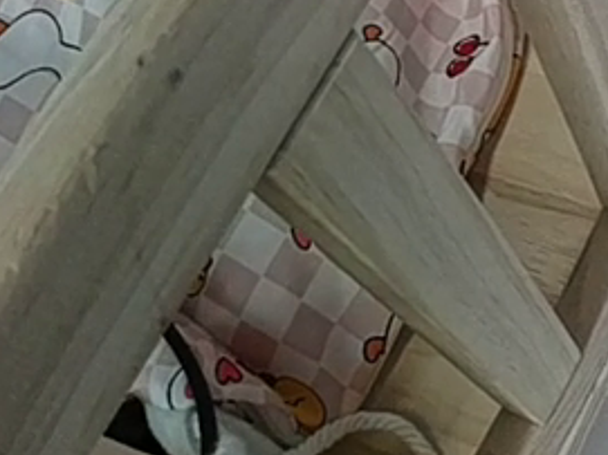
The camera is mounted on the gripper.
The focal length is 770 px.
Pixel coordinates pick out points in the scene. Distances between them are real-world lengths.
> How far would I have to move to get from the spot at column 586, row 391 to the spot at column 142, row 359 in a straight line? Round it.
approx 7 inches
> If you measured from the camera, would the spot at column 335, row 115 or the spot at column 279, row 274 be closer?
The spot at column 335, row 115.
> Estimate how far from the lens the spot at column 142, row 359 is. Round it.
The depth is 4 inches.
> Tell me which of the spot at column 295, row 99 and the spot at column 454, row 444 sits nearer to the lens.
The spot at column 295, row 99, by the look of it.
